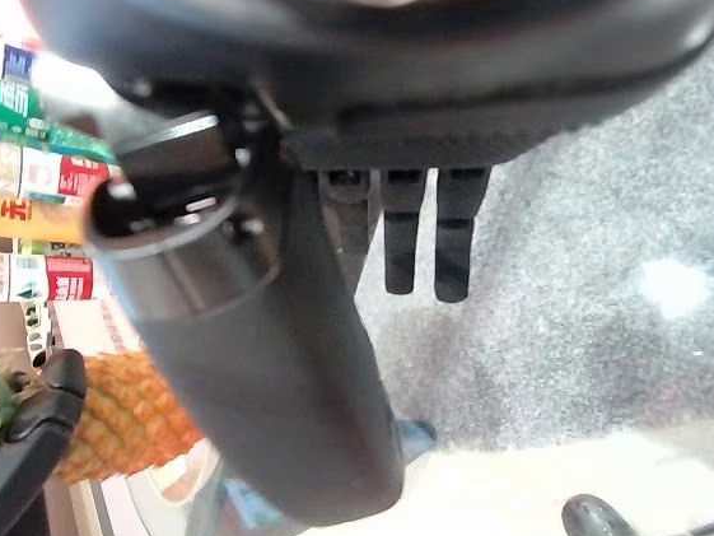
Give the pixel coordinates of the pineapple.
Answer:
(121, 411)

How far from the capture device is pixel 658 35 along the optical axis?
41 mm

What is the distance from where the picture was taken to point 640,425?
366mm

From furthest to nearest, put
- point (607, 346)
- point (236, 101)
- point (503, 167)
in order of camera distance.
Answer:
point (503, 167), point (607, 346), point (236, 101)

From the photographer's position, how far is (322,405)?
0.066 m

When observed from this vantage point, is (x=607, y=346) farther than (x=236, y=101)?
Yes

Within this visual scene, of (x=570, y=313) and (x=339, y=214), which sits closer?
(x=339, y=214)

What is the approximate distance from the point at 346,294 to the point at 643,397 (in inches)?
16.87

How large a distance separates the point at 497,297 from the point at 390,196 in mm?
370

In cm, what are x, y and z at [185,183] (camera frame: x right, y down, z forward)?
(-2.4, -1.2, 5.4)

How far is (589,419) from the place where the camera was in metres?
0.397

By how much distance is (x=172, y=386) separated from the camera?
64mm

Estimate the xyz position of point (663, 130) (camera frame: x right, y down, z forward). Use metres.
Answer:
(0.299, -0.134, 0.371)

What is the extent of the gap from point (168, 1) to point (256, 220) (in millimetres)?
24

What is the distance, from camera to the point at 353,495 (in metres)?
0.082

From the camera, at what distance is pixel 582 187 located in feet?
1.370

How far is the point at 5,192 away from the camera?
37.2 centimetres

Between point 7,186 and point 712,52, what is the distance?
0.667 metres
